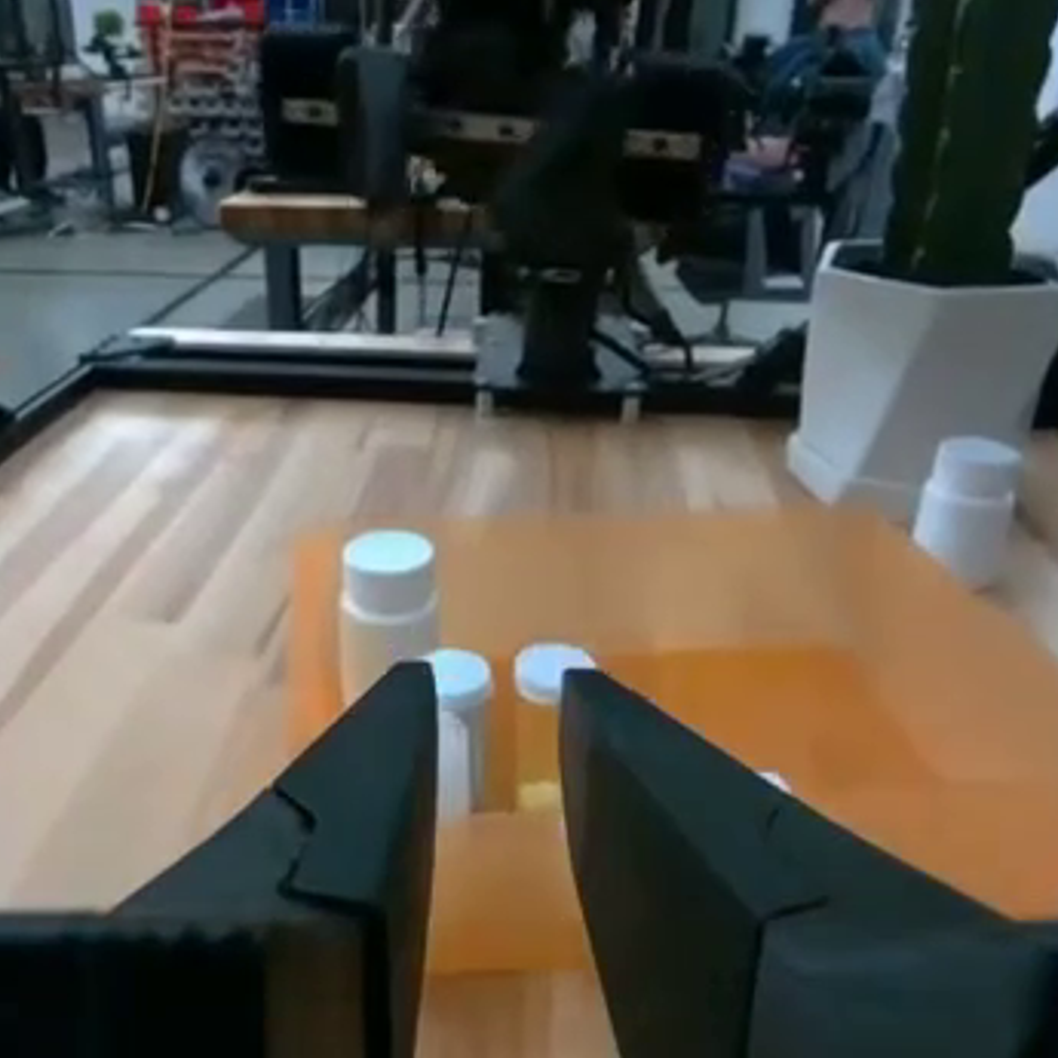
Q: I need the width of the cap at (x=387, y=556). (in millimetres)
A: About 34 millimetres, judging by the image.
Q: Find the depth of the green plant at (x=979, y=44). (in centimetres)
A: About 47.8 centimetres.
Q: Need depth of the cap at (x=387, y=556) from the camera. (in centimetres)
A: Estimated at 38.2 centimetres.
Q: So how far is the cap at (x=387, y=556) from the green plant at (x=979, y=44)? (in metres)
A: Looks like 0.390 metres.
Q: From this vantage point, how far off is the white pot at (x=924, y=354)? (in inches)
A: 20.4 inches.
